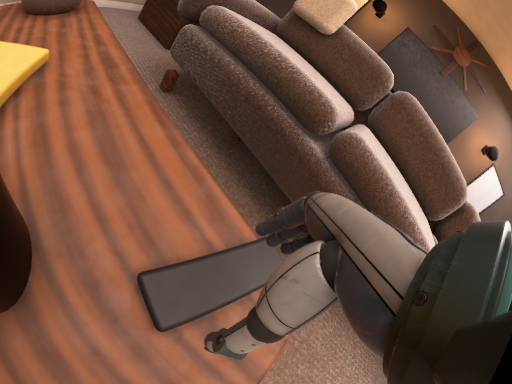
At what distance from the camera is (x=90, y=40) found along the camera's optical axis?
324 mm

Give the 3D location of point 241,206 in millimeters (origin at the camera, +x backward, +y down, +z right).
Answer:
(-1126, 77, -77)

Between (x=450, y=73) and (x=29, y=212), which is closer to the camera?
(x=29, y=212)

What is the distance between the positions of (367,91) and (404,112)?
283 mm

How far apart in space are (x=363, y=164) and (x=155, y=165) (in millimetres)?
725

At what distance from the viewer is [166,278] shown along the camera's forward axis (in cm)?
20.3

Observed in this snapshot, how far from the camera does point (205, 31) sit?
94.9 cm

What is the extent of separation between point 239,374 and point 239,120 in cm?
91.9

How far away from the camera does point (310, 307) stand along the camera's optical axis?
0.07 m

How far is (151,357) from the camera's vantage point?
0.508ft

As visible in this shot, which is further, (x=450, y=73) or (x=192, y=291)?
(x=450, y=73)

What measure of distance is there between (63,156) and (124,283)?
18.6 centimetres

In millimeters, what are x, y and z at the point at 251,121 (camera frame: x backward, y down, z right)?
(-897, -309, -20)

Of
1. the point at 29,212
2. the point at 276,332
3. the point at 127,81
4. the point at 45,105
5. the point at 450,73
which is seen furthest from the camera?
the point at 450,73

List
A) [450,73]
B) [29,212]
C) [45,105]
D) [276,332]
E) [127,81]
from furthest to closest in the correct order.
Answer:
[450,73], [127,81], [45,105], [29,212], [276,332]

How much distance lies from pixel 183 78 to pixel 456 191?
2217mm

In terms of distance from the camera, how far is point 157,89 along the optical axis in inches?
47.57

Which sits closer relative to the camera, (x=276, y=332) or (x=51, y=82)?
(x=276, y=332)

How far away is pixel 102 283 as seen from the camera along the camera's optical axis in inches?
6.63

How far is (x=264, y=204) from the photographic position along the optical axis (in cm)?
125.2

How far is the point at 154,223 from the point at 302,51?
5.143ft

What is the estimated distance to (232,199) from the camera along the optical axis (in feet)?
3.65

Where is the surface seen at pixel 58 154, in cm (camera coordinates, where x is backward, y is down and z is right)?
(-19.3, -5.0, -26.4)
